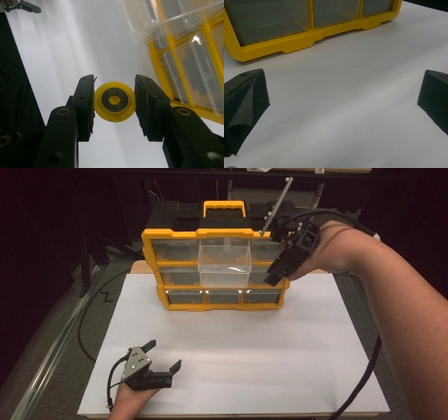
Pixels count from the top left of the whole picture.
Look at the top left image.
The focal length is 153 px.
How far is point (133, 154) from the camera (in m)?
0.409
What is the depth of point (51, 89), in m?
0.405
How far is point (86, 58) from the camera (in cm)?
40.4
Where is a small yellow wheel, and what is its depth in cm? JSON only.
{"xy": [115, 115], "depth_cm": 8.8}
